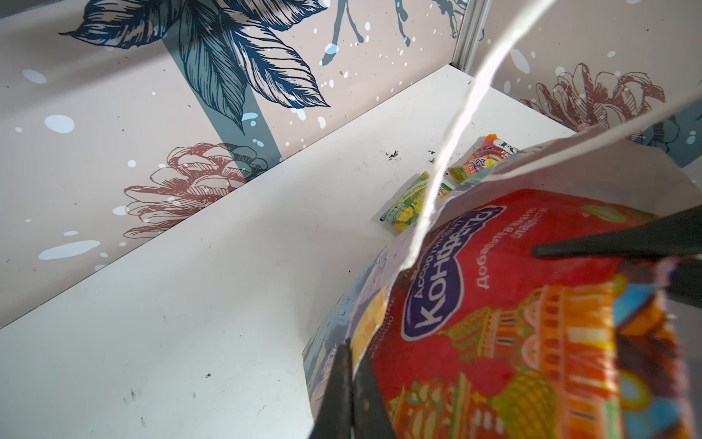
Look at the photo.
1. How far from the camera would you say the green-yellow packet at [410, 205] is? Give it in cm.
41.3
2. If I'm looking through this camera, how far away is the large red packet at [512, 323]? Give it in cm.
9.8
3. How far do you reckon the green-yellow packet at [410, 205] is from the large red packet at [512, 323]? Give it in cm.
32.1
4. From this vantage point, how far off is the point at [339, 45]? Give it in cm.
47.1
5. At what distance from the camera does the point at [627, 382] appear? Give it in cm.
6.7
